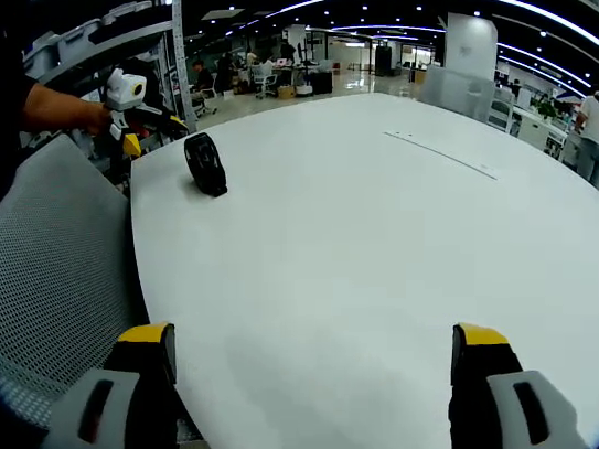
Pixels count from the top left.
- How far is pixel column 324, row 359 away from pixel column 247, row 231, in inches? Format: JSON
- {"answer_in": 7.0}
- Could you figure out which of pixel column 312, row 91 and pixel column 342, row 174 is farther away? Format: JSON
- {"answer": "pixel column 312, row 91"}
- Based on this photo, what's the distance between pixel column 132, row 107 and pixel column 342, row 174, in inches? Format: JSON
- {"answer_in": 17.3}
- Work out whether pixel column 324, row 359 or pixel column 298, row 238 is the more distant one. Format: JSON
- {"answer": "pixel column 298, row 238"}
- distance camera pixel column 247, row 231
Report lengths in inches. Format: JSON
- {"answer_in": 11.3}
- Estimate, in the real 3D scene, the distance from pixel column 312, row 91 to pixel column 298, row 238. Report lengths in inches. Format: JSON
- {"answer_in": 190.2}
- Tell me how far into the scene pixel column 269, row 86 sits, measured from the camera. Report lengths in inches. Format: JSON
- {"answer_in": 175.4}
